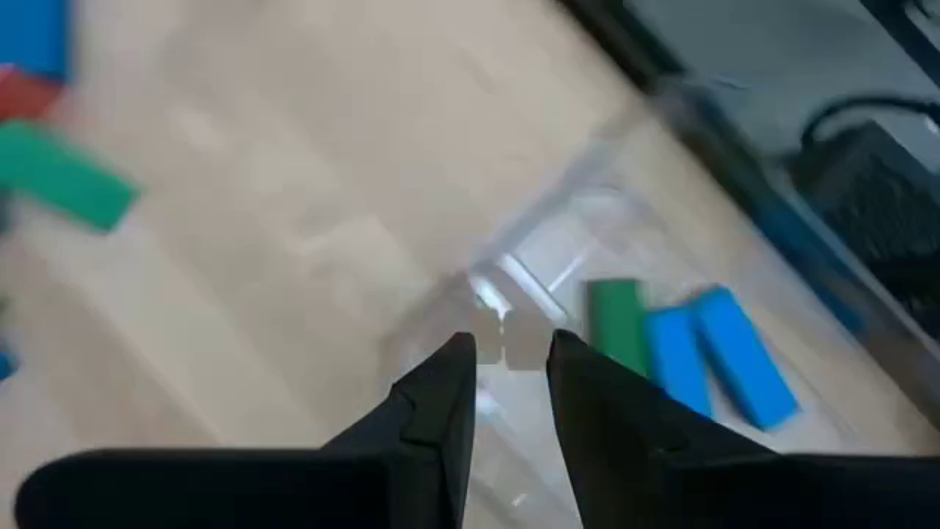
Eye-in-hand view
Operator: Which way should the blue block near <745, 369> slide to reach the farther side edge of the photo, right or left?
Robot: left
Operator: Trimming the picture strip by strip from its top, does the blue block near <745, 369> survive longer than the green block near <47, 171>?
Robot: yes
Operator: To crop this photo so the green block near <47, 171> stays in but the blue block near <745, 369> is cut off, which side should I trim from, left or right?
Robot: right
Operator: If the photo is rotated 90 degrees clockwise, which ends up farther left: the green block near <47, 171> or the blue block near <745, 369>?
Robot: the blue block
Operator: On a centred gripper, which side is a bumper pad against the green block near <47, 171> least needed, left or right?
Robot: right
